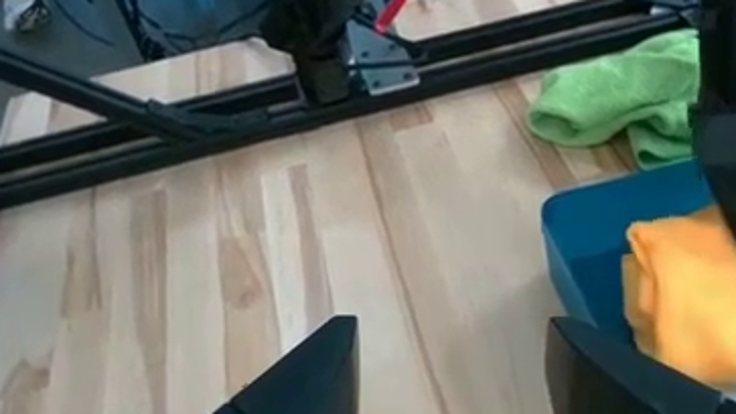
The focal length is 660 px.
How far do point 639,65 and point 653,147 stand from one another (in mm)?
69

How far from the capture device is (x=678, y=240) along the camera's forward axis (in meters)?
0.370

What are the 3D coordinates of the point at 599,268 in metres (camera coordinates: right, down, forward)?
(0.172, 0.046, 0.480)

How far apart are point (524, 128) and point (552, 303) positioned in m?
0.194

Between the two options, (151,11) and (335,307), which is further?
(151,11)

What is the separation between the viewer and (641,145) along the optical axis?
0.541 metres

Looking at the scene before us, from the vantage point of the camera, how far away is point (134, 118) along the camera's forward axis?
60.8 centimetres

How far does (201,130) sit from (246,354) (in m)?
0.239

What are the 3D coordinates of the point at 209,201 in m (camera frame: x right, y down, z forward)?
(-0.142, -0.004, 0.609)

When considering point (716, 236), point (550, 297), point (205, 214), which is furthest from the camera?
point (205, 214)

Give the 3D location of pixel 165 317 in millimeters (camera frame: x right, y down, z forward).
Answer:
(-159, 87, 526)

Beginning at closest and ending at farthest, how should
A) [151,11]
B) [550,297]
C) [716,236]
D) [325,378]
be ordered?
[325,378] → [716,236] → [550,297] → [151,11]

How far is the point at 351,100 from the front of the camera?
0.647 metres

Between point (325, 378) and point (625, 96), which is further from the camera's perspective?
point (625, 96)

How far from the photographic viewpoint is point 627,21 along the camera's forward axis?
680mm

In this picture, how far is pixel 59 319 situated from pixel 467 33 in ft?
1.546

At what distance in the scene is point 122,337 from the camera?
52.0 centimetres

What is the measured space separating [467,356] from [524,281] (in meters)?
0.076

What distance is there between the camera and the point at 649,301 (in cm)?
37.0

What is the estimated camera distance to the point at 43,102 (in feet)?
2.504

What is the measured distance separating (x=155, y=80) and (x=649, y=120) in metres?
0.528

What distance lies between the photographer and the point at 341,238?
551 mm
